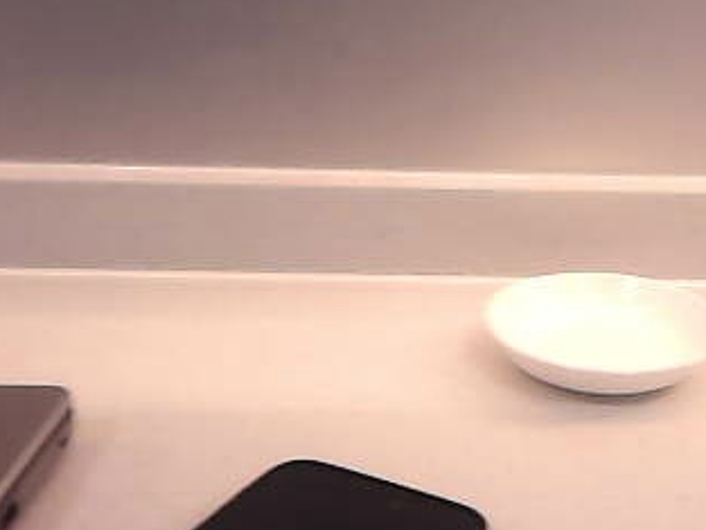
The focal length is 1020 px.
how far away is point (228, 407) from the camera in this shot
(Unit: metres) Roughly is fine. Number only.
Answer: 0.41
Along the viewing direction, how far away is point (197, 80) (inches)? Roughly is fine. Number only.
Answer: 21
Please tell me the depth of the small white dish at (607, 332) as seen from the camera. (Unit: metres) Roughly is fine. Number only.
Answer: 0.45
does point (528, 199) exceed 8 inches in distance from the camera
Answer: yes
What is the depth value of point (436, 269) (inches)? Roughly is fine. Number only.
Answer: 21
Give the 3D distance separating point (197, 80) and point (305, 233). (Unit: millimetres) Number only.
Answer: 92
